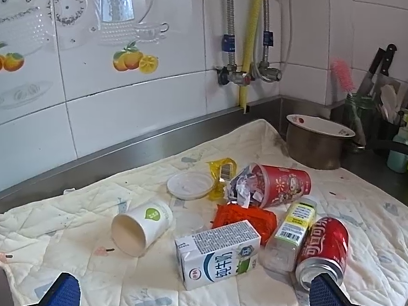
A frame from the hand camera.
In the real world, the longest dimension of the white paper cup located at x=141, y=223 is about 11 cm.
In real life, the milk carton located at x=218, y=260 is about 11 cm long.
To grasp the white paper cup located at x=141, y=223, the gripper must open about 6 cm.
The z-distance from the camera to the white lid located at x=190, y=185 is 59 cm.
